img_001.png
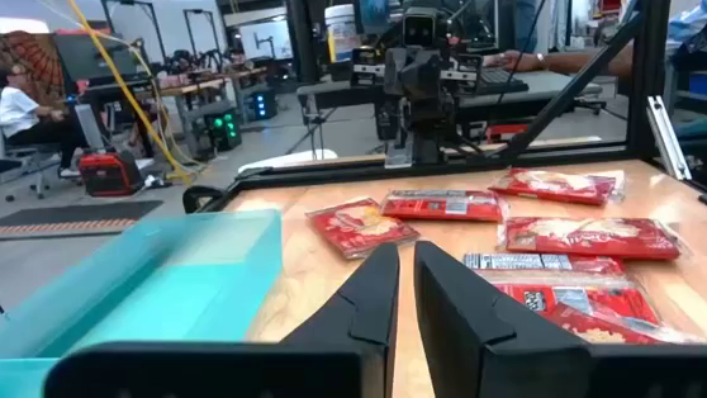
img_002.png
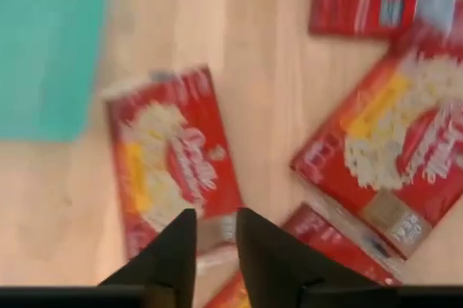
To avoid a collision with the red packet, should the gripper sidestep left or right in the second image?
Left.
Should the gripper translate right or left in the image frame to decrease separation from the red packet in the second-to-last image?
Right.
